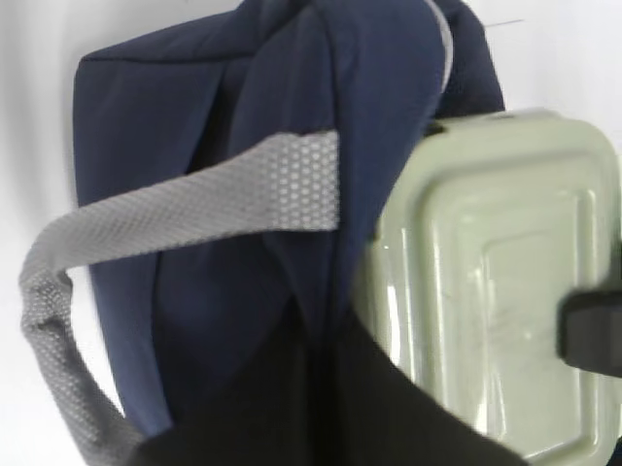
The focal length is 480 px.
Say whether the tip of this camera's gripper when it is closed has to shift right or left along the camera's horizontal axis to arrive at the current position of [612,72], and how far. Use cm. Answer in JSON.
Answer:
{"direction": "right", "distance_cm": 27.6}

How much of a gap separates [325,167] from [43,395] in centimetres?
28.7

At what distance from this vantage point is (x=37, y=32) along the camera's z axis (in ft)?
0.936

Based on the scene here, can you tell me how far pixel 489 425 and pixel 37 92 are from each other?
293mm

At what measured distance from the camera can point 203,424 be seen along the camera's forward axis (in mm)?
68

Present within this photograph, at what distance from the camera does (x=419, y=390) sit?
81 mm

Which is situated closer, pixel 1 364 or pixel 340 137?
pixel 340 137

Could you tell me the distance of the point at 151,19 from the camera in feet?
1.006

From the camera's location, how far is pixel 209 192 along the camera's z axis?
0.108 meters

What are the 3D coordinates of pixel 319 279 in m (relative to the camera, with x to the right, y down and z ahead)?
(0.002, 0.013, 0.103)

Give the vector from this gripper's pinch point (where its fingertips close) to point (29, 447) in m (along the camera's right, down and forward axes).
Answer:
(-0.177, 0.107, 0.177)

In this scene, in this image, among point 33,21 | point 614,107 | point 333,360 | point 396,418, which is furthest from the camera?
point 614,107

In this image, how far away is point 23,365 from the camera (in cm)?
29.4

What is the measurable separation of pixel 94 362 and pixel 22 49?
7.66 inches

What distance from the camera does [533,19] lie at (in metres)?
0.413

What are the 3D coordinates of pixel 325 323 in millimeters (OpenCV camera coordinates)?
(3, 23, 102)

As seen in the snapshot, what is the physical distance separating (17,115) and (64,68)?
3.9 cm

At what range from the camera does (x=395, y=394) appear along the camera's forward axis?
7.9cm

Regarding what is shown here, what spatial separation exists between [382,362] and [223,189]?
0.050 metres

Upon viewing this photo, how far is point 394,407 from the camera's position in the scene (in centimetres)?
7.5

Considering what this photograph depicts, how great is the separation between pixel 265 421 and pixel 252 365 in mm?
20

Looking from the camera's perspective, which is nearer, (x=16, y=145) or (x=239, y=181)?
(x=239, y=181)

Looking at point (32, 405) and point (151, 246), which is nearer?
point (151, 246)

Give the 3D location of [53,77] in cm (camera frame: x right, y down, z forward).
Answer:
(-15.5, -8.4, 29.0)

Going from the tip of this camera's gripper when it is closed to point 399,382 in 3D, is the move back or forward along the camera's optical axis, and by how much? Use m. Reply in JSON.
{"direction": "back", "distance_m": 0.036}

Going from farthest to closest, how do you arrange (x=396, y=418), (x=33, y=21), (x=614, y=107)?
(x=614, y=107), (x=33, y=21), (x=396, y=418)

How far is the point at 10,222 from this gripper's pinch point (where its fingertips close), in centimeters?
24.8
